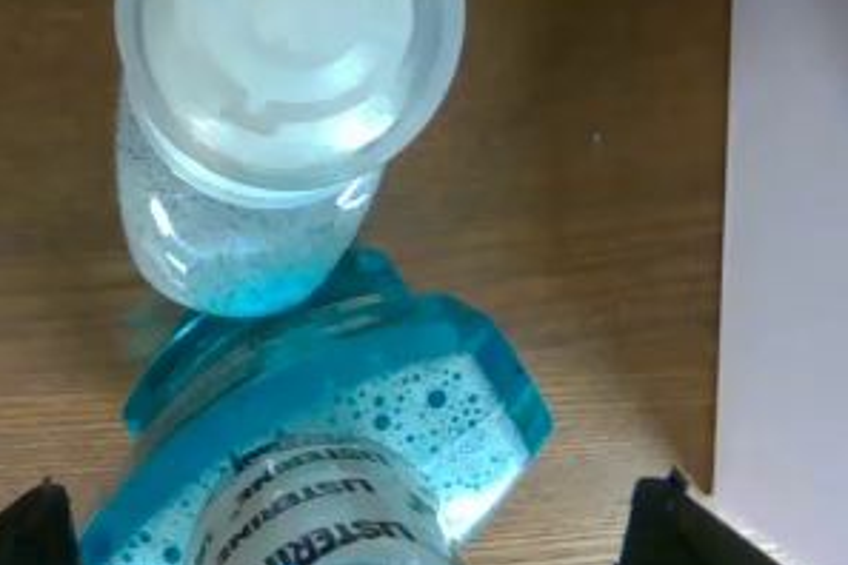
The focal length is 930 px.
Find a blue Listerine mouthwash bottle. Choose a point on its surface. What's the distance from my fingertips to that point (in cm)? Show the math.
Where the fingertips would meet: at (350, 532), depth ≈ 9.5 cm
Blue Listerine mouthwash bottle: at (341, 420), depth ≈ 12.3 cm
Forward = object depth − fingertip depth = 12.3 − 9.5 = 2.8 cm
Right of the fingertips ≈ -0.2 cm
Down from the fingertips ≈ -0.5 cm
Straight-line distance = √(forward² + right² + down²) = √(2.8² + (-0.2)² + (-0.5)²) = 2.9 cm
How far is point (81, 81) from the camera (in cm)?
24.8
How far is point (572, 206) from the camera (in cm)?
26.6
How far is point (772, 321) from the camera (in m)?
0.24
